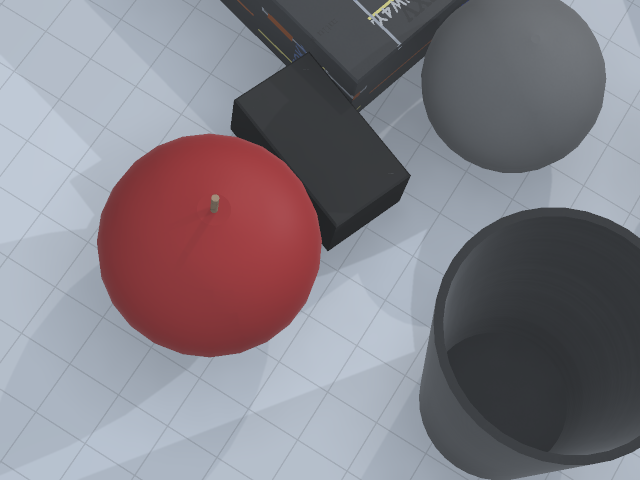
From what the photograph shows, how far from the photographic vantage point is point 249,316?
0.470 meters

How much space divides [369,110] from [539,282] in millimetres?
110

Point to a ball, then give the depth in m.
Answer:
(513, 83), 0.499 m

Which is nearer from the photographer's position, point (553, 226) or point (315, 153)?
point (553, 226)

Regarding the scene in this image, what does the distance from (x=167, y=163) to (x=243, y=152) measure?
2.6 centimetres

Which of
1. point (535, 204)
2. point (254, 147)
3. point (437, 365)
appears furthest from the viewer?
point (535, 204)

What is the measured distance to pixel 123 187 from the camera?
1.569 feet

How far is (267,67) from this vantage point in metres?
0.561

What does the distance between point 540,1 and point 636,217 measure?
9.9cm

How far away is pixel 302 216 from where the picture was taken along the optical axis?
0.479 meters

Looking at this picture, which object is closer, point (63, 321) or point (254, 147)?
point (254, 147)

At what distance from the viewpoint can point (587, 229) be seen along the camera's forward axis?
45.5 centimetres

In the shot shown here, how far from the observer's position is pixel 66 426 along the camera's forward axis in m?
0.506

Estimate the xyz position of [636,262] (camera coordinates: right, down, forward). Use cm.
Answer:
(10.0, 0.7, 45.5)

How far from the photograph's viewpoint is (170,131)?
0.548m

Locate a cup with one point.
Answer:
(536, 347)

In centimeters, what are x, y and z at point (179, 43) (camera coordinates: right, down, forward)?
(-5.5, -7.7, 56.1)

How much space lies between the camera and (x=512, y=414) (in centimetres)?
52.1

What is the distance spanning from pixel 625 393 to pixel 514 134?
99mm
